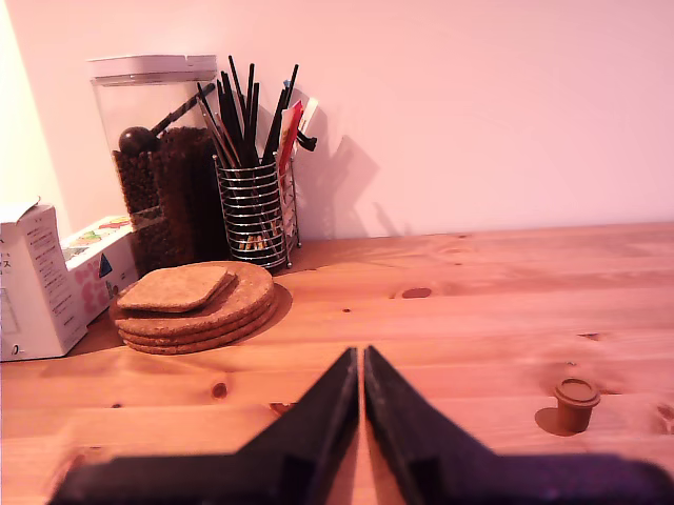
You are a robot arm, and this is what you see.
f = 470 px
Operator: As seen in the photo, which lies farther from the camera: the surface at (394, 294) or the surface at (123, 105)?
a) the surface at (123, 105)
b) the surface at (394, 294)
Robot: b
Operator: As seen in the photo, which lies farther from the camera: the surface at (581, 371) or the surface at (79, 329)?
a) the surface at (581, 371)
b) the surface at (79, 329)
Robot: b
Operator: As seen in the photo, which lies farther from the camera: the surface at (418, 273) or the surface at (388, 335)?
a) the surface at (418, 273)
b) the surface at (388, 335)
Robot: a
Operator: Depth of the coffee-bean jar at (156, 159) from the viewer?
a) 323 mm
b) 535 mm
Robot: b
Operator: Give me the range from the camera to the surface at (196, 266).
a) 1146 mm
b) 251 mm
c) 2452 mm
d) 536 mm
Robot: d
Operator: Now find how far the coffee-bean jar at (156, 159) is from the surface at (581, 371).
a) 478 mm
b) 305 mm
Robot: a
